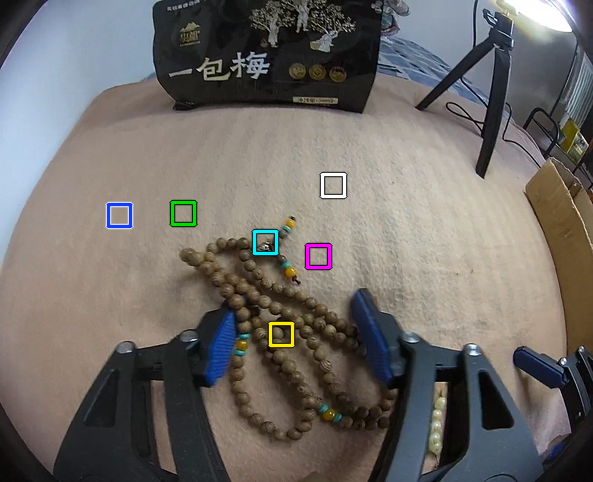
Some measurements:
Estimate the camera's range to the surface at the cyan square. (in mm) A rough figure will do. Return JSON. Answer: {"answer_mm": 130}
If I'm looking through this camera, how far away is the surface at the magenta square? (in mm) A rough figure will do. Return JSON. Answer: {"answer_mm": 127}
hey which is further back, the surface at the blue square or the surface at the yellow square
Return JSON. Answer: {"answer": "surface at the blue square"}
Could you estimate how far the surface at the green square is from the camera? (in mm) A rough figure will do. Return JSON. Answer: {"answer_mm": 139}
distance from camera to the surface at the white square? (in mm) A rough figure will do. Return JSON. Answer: {"answer_mm": 156}
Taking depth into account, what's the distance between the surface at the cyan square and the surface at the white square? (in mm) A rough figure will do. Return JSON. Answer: {"answer_mm": 64}
